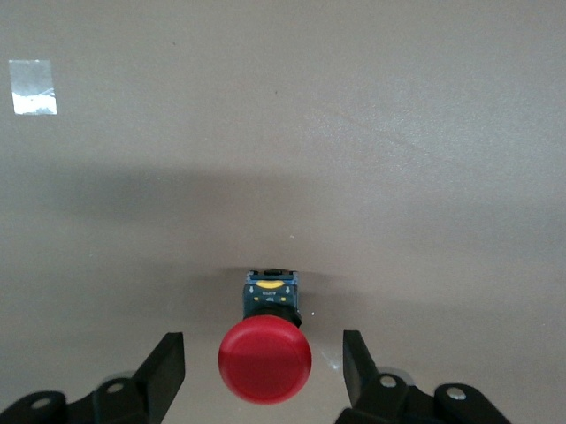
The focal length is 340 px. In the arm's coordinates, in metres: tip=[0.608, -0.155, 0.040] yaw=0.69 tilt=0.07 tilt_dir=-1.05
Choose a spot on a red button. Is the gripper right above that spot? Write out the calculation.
Red button: at (264, 360)
Going straight down, the gripper lands at: (264, 345)
Error right in the picture ~ 0.002 m
Error up in the picture ~ 0.007 m, after correcting for the viewing angle (in raw pixels, the point is below the landing spot)
Picture right, in the arm's axes = (cos(yaw), sin(yaw)) = (cos(0.69), sin(0.69)) = (0.771, 0.637)
Picture up, in the arm's axes = (-sin(yaw), cos(yaw)) = (-0.637, 0.771)
Move = error right * picture right + error up * picture up = 0.002 * (0.771, 0.637) + 0.007 * (-0.637, 0.771) = (-0.003, 0.007) m
Target = tip + move = (0.608, -0.155) + (-0.003, 0.007) = (0.605, -0.148) m
Distance to move = sqrt((-0.003)**2 + 0.007**2) = 0.008 m
Lined up (within 0.02 m)? 0.008 < 0.02, so yes
